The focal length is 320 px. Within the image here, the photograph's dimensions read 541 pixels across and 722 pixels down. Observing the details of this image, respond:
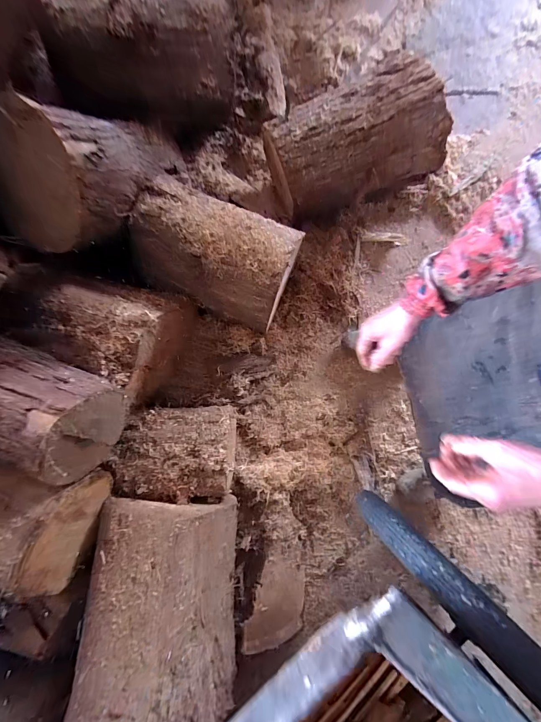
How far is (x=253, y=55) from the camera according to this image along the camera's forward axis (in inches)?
51.71

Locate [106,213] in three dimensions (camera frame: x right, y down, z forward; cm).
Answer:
(-42.3, -37.9, 82.7)

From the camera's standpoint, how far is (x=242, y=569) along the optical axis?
1056 millimetres

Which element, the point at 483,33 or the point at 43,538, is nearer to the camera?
the point at 43,538

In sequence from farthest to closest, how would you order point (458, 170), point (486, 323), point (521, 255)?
point (458, 170)
point (486, 323)
point (521, 255)

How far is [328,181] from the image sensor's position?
1019 mm

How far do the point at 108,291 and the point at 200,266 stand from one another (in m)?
0.29

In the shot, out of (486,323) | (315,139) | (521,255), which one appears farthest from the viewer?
(315,139)

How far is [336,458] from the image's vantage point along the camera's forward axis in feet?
3.66

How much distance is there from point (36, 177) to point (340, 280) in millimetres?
946

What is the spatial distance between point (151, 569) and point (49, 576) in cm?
22.8

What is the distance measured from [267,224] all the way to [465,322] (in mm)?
570

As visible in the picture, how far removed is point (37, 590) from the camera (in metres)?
0.70

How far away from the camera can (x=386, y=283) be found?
4.086ft

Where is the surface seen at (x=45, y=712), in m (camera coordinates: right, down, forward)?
(-0.633, 0.989, 0.904)

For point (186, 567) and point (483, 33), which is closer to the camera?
point (186, 567)

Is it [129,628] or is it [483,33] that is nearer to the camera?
[129,628]

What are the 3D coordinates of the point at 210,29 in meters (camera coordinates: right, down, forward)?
(-0.177, -0.969, 0.937)

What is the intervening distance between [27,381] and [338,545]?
3.368ft

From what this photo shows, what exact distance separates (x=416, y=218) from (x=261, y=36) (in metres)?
0.98

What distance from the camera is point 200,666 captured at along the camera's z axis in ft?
2.36

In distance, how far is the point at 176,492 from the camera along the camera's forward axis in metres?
0.88

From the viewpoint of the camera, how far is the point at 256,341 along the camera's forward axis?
1112 mm
